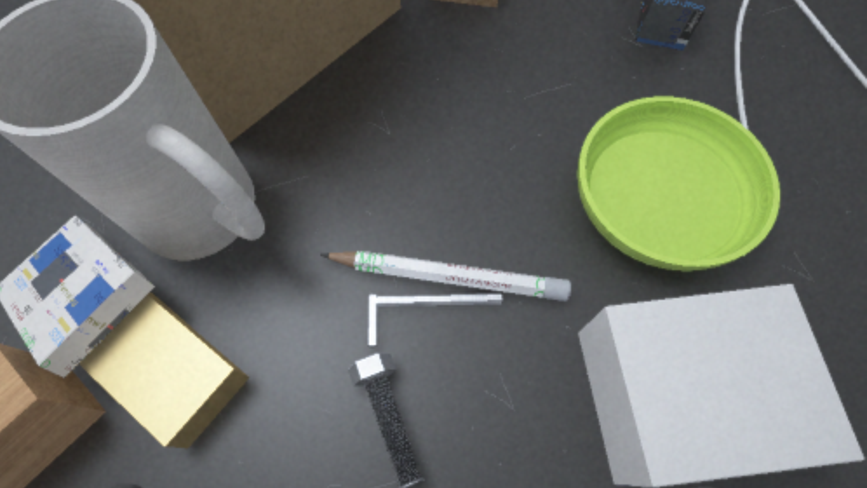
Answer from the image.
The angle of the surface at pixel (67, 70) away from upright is 0 degrees.
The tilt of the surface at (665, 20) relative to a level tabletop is 90 degrees.
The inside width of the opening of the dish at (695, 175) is 9.4 cm.
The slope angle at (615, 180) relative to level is 0 degrees.
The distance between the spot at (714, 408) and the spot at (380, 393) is 13.8 cm.
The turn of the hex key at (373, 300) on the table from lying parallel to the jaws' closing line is 1 degree.
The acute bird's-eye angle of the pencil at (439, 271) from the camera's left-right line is 9 degrees.
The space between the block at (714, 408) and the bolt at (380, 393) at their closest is 8.4 cm.
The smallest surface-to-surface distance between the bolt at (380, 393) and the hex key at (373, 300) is 0.6 cm.
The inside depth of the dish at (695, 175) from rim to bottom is 1.9 cm.
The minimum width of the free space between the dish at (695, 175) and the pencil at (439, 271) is 2.9 cm.
